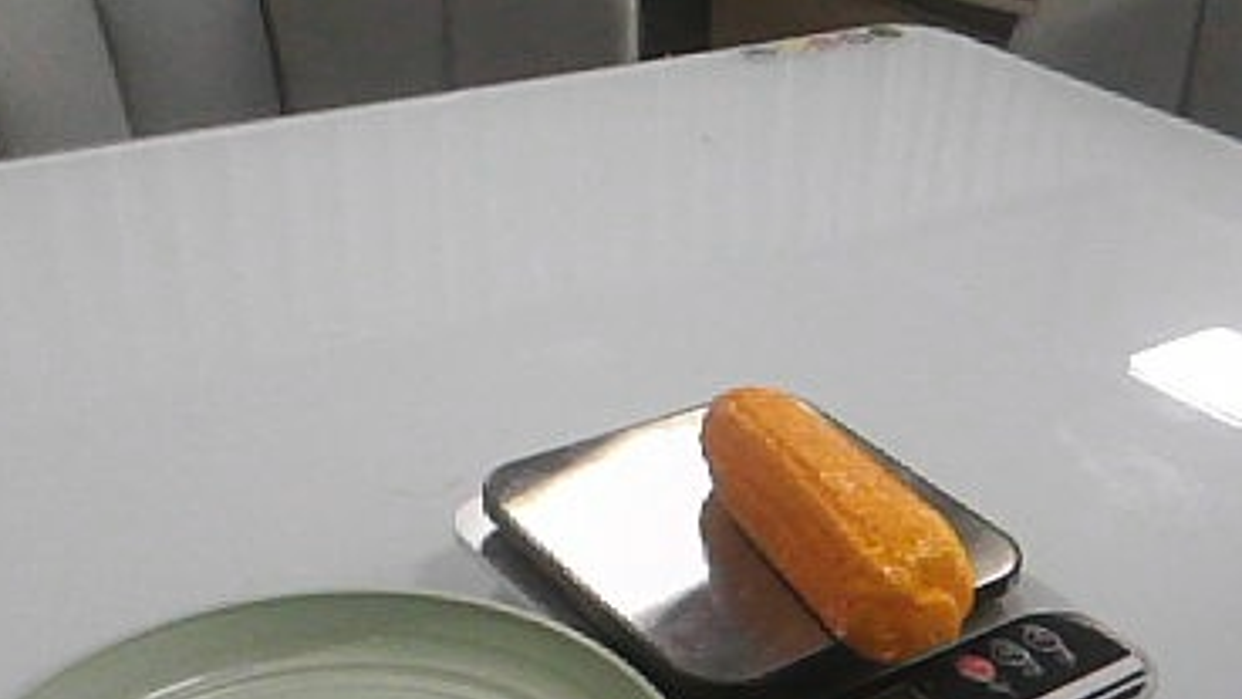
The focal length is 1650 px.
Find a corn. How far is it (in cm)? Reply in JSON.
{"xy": [845, 528], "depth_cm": 47.4}
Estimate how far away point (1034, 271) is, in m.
0.832
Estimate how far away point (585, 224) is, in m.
0.851
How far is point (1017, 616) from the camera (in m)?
0.531
